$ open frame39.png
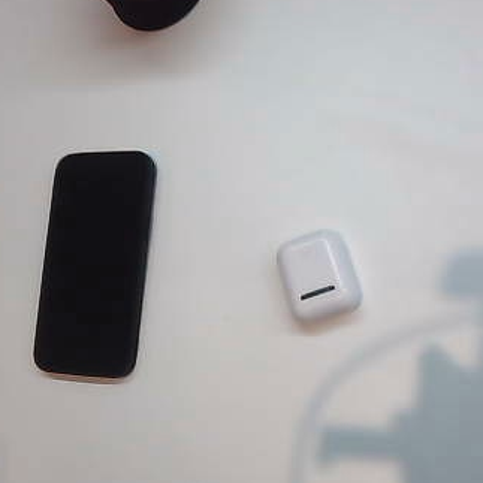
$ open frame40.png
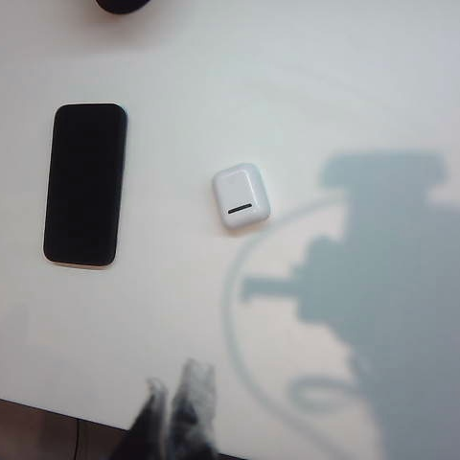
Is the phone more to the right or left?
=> left
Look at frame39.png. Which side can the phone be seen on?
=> left
